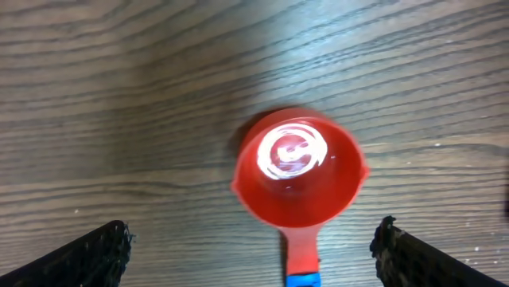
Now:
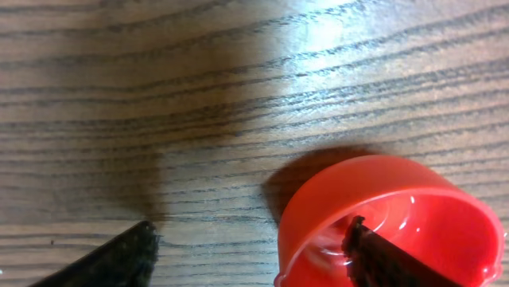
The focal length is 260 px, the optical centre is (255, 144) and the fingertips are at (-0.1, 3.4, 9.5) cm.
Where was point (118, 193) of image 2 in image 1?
[142, 152]
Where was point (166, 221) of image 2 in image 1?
[173, 170]
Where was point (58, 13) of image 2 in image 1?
[100, 47]
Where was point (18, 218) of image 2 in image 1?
[86, 174]
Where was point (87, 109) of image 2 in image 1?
[119, 101]
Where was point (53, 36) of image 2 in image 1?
[98, 61]
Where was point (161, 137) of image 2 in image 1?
[163, 114]
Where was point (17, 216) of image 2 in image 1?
[85, 173]
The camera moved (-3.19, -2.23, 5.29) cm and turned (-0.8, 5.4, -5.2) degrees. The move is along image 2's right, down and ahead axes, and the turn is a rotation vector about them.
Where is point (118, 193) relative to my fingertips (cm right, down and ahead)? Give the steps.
In image 1: (142, 152)
Lens distortion: small
With the camera's turn undone = (142, 152) rotated by (0.8, -5.4, 5.2) degrees = (111, 137)
Parallax in y = 137 - 193 = -56 px
Pixels from centre = 137 - 144 = -7 px
Depth = (focal length * move down - pixels from centre * move ahead) / parallax = (260 * (-2.23) - (-7) * 5.29) / (-56) = (-579.8 - (-37.03)) / (-56) = -542.77 / (-56) = 9.7 cm
Right of the camera = (x - centre x) * depth / focal length = (118 - 255) * 9.7 / 260 = -5.1 cm
Down from the camera = (y - centre y) * depth / focal length = (193 - 144) * 9.7 / 260 = 1.8 cm
From the fingertips = (right, down, depth) - fingertips = (-5.1, 1.8, 9.7) - (-0.1, 3.4, 9.5) = (-5.0, -1.6, 0.2) cm
Between the fingers? no
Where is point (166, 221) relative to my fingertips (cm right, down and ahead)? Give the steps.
In image 1: (173, 170)
Lens distortion: small
With the camera's turn undone = (173, 170) rotated by (0.8, -5.4, 5.2) degrees = (143, 158)
Parallax in y = 158 - 221 = -63 px
Pixels from centre = 158 - 144 = 14 px
Depth = (focal length * move down - pixels from centre * move ahead) / parallax = (260 * (-2.23) - 14 * 5.29) / (-63) = (-579.8 - 74.06) / (-63) = -653.86 / (-63) = 10.4 cm
Right of the camera = (x - centre x) * depth / focal length = (166 - 255) * 10.4 / 260 = -3.6 cm
Down from the camera = (y - centre y) * depth / focal length = (221 - 144) * 10.4 / 260 = 3.1 cm
From the fingertips = (right, down, depth) - fingertips = (-3.6, 3.1, 10.4) - (-0.1, 3.4, 9.5) = (-3.5, -0.3, 0.9) cm
Between the fingers? maybe
